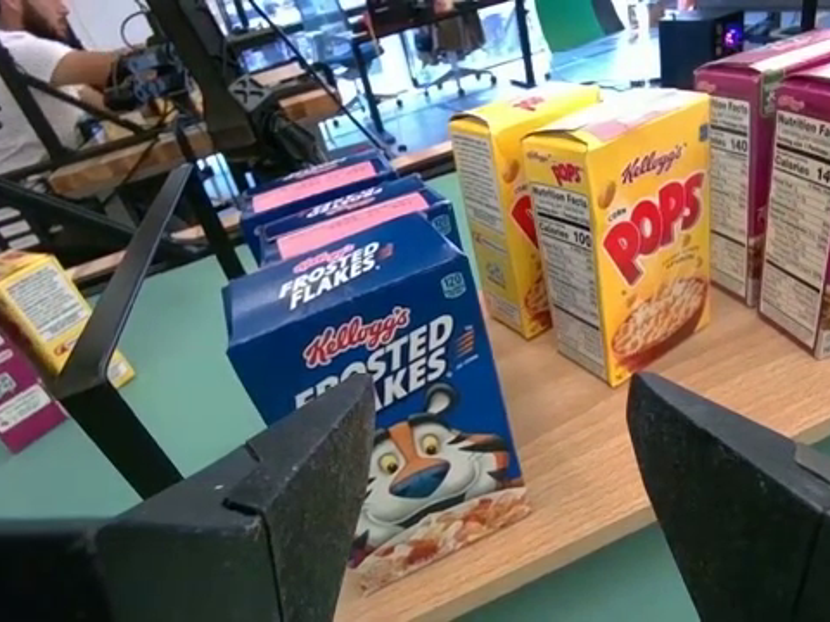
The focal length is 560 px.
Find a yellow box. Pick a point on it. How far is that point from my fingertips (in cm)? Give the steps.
Where the fingertips would meet: at (516, 408), depth ~ 10.9 cm
Yellow box: at (616, 158), depth ~ 21.3 cm
Forward = object depth - fingertip depth = 21.3 - 10.9 = 10.4 cm
Right of the fingertips ~ 4.9 cm
Down from the fingertips ~ -7.8 cm
Total distance = sqrt(forward**2 + right**2 + down**2) = sqrt(10.4**2 + 4.9**2 + (-7.8)**2) = 13.9 cm
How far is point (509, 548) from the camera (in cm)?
21.0
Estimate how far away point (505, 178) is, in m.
0.264
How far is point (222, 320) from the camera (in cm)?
52.4
